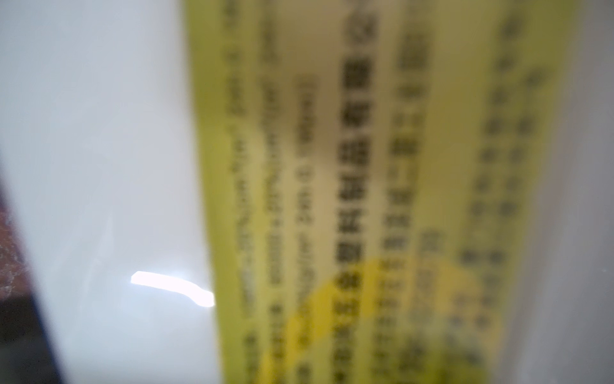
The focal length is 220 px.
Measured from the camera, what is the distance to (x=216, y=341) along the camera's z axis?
2.15 inches

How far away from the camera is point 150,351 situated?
0.058 meters

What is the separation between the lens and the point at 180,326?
0.182 ft

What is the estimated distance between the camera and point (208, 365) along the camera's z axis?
0.184 feet

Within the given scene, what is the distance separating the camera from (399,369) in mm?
52

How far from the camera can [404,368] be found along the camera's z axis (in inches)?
2.03

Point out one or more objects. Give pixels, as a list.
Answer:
- yellow-green label [365, 166]

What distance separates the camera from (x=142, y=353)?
5.8cm
